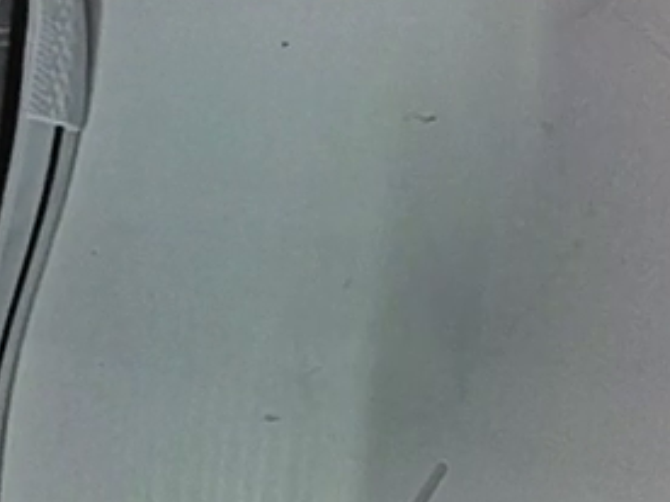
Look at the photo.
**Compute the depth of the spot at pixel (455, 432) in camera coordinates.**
180 mm

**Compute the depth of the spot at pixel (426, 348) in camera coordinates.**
183 mm

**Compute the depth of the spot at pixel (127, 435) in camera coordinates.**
204 mm

